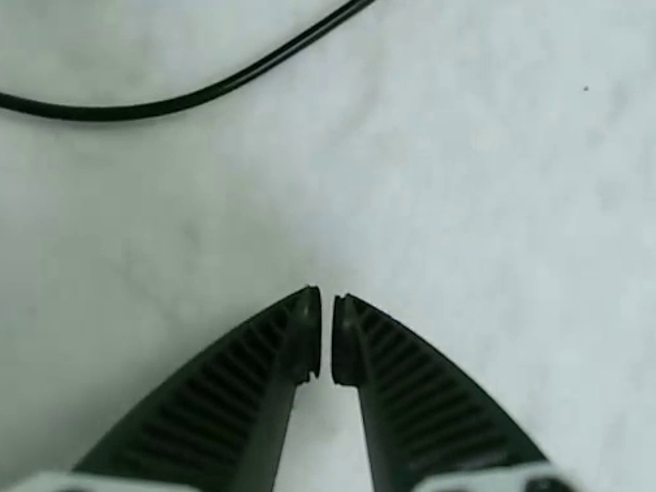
Between pixel 35,172 and pixel 458,284, how far is it? I need it in centimeters. 11.6 cm
depth from camera for pixel 1,471
I need it in centimeters. 15.1 cm
How much distance separates the camera from pixel 216,14? I need it in centimeters. 15.4 cm
Estimate depth: pixel 41,210. I need it in centimeters. 15.3 cm
